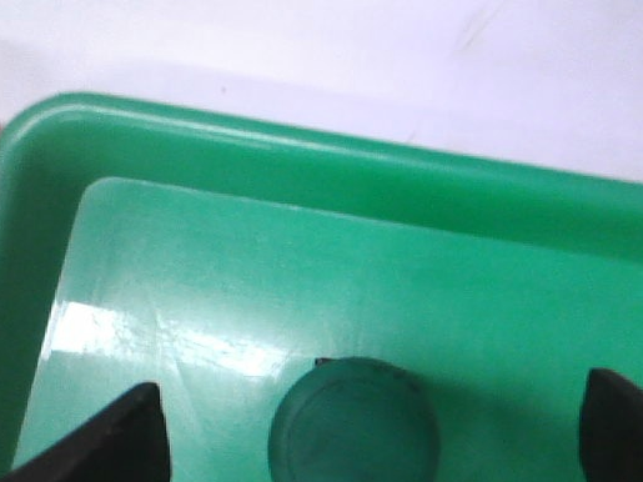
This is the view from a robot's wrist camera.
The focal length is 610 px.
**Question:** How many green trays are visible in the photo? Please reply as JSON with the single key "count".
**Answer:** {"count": 1}

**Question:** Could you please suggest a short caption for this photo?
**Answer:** Round object in a green tray

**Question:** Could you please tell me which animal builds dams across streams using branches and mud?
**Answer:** The beaver

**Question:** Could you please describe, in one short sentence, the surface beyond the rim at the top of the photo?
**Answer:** It is a pale, whitish surface with a few faint marks.

**Question:** How far are the fingers' ends from the round green cap @ x=355, y=447? (Unit: centimetres) Leave out the unit.
**Answer:** 2.8

